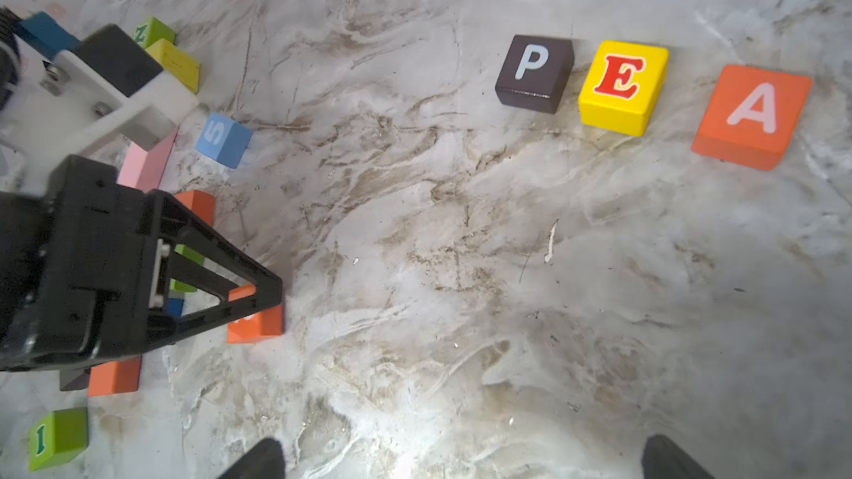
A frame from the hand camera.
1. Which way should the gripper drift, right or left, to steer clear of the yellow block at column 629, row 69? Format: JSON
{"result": "left"}
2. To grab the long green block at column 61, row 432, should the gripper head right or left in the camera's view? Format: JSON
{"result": "left"}
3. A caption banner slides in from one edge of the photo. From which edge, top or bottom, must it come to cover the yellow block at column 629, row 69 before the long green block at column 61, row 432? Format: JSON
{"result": "top"}
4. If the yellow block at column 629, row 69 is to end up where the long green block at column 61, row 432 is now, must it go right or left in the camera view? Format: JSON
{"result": "left"}
